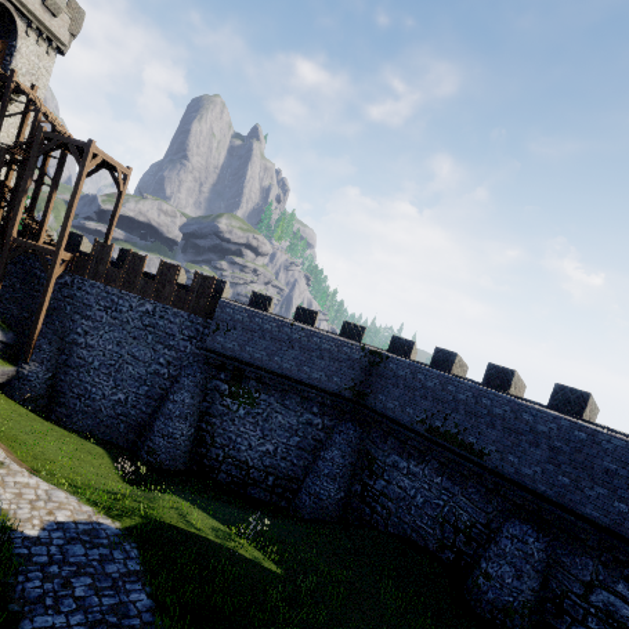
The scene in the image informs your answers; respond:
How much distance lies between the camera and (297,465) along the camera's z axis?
21761 millimetres

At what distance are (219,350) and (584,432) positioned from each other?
1514cm

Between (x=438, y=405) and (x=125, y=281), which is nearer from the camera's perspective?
(x=438, y=405)

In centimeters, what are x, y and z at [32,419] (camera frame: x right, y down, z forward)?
(-1363, 510, 1997)

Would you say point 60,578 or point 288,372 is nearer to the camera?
point 60,578

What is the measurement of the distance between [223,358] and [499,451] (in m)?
12.8

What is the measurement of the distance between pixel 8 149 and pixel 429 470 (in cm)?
2666

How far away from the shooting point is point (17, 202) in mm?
22223

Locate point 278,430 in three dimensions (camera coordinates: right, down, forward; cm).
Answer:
(-190, 588, 2191)

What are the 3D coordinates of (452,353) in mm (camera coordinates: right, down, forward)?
(6874, 2038, 23163)

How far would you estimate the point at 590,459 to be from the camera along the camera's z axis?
14.1m

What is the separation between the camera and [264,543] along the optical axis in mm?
14297

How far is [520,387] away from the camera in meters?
21.2

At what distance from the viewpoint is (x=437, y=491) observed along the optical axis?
1776 cm

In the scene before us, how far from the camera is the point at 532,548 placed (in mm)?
14351

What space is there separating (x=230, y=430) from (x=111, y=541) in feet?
37.2

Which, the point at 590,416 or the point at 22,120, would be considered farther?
the point at 22,120

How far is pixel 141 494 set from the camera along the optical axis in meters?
15.3

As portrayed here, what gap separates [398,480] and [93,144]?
2201 cm

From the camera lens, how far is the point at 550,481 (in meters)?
14.7

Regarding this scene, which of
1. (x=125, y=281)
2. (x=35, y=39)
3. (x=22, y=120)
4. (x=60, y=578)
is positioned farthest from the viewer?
(x=35, y=39)

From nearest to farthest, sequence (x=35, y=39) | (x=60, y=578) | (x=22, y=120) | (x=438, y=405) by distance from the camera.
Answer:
(x=60, y=578) < (x=438, y=405) < (x=22, y=120) < (x=35, y=39)

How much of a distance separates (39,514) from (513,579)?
554 inches
